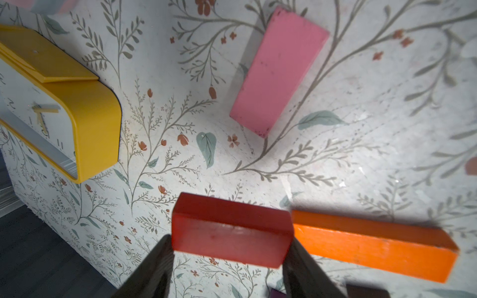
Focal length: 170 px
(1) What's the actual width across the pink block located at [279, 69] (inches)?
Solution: 1.1 inches
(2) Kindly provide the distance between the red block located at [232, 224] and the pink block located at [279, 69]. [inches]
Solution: 3.1 inches
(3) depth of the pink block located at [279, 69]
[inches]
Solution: 3.5 inches
